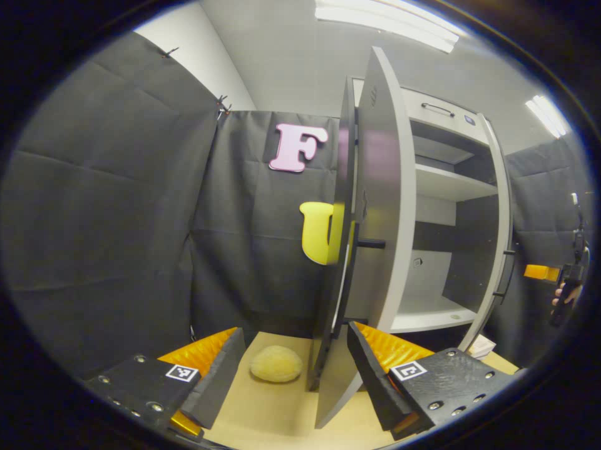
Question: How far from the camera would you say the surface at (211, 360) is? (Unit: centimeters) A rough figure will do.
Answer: 8 cm.

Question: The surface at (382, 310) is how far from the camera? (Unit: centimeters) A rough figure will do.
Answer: 16 cm.

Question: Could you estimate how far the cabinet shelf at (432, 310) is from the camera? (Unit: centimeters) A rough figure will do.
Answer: 50 cm.

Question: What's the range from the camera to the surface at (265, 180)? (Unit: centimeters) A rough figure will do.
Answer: 94 cm.

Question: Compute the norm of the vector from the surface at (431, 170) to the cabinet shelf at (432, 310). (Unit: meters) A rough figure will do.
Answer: 0.50 m.

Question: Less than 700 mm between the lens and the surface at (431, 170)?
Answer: Yes.

